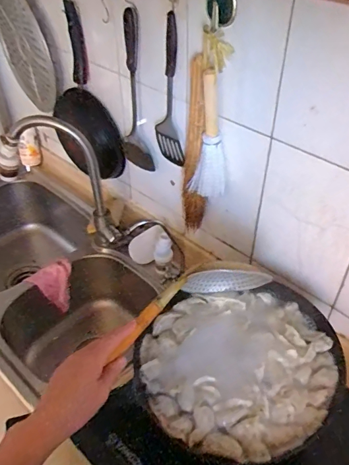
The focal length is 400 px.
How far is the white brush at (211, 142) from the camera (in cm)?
74.0
